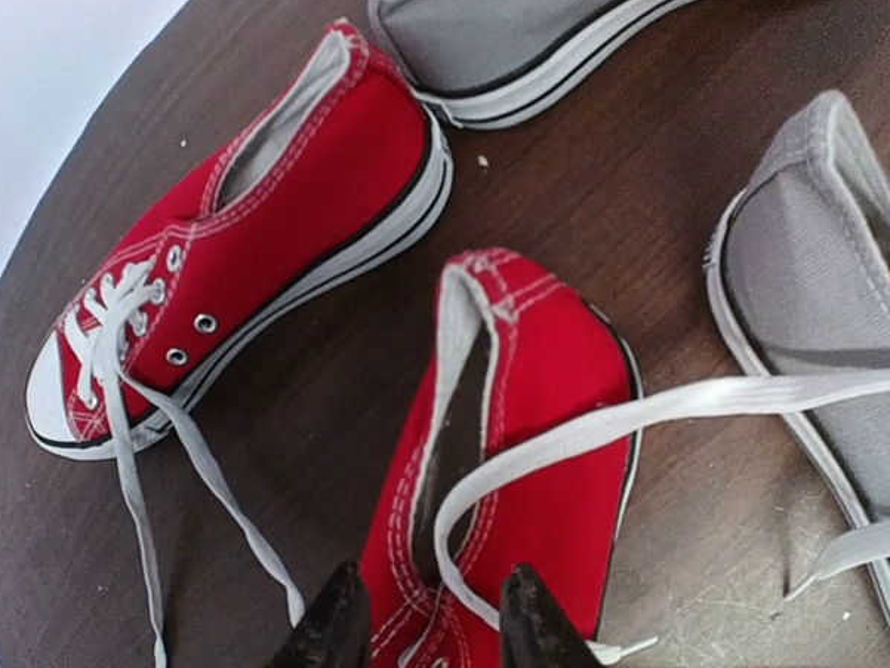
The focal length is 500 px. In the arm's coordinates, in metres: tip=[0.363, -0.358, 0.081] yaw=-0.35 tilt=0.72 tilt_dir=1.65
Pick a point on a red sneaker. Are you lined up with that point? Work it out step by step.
Red sneaker: at (526, 357)
Where the gripper would land if lowered vertically: (461, 564)
Error right in the picture: about 0.018 m
Error up in the picture: about 0.047 m
Picture right, in the arm's axes = (cos(yaw), sin(yaw)) = (cos(-0.35), sin(-0.35)) = (0.939, -0.343)
Picture up, in the arm's axes = (-sin(yaw), cos(yaw)) = (0.343, 0.939)
Move = error right * picture right + error up * picture up = 0.018 * (0.939, -0.343) + 0.047 * (0.343, 0.939) = (0.033, 0.038) m
Target = tip + move = (0.363, -0.358) + (0.033, 0.038) = (0.396, -0.320) m
Distance to move = sqrt(0.033^2 + 0.038^2) = 0.050 m
Lined up (within 0.02 m)? 0.050 >= 0.02, so no
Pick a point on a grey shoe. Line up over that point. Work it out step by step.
Grey shoe: at (493, 34)
Where the gripper would land if lowered vertically: (461, 564)
Error right in the picture: about 0.013 m
Error up in the picture: about 0.150 m
Picture right, in the arm's axes = (cos(yaw), sin(yaw)) = (cos(-0.35), sin(-0.35)) = (0.939, -0.343)
Picture up, in the arm's axes = (-sin(yaw), cos(yaw)) = (0.343, 0.939)
Move = error right * picture right + error up * picture up = 0.013 * (0.939, -0.343) + 0.150 * (0.343, 0.939) = (0.064, 0.136) m
Target = tip + move = (0.363, -0.358) + (0.064, 0.136) = (0.427, -0.222) m
Distance to move = sqrt(0.064^2 + 0.136^2) = 0.150 m
Lined up before the move (within 0.02 m)? 0.150 >= 0.02, so no
